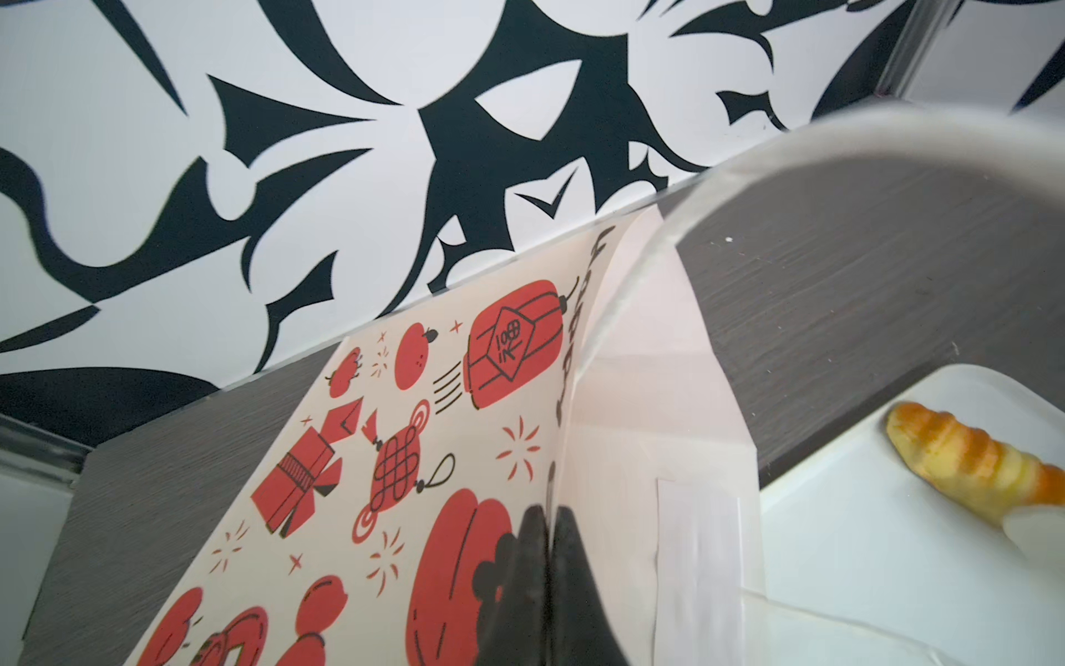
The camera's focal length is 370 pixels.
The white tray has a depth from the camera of 0.252 metres.
